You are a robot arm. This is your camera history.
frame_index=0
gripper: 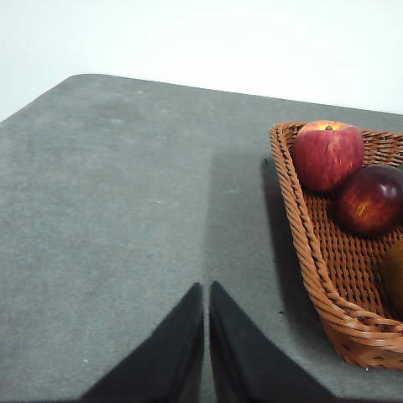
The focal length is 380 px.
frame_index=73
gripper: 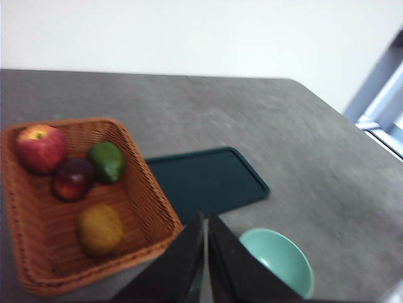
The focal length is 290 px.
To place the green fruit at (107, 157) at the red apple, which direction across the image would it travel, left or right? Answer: left
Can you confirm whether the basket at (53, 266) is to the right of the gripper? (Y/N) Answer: N
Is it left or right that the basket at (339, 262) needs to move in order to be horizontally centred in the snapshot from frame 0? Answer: left
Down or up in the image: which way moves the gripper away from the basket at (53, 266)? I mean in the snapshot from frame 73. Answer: up
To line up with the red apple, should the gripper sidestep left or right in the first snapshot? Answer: right
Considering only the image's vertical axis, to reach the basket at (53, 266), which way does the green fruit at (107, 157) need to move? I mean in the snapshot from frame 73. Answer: down
